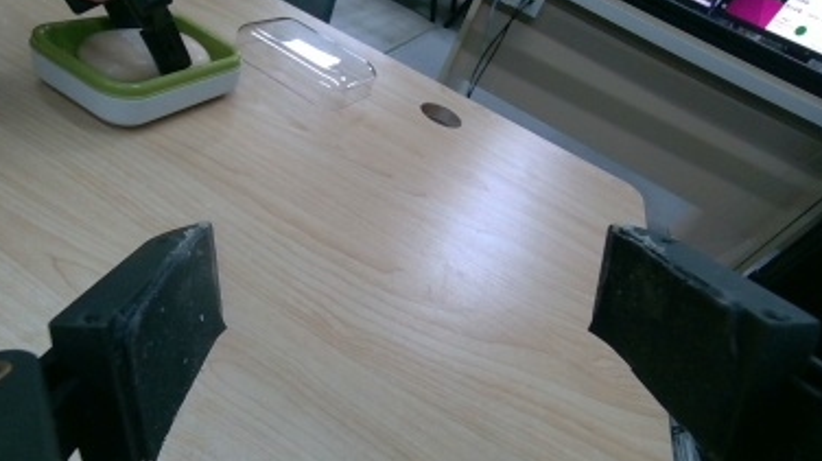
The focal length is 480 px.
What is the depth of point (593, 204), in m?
0.495
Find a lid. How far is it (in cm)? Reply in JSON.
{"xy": [307, 62], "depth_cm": 45.6}
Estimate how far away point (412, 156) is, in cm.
43.8
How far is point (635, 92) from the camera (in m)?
1.464
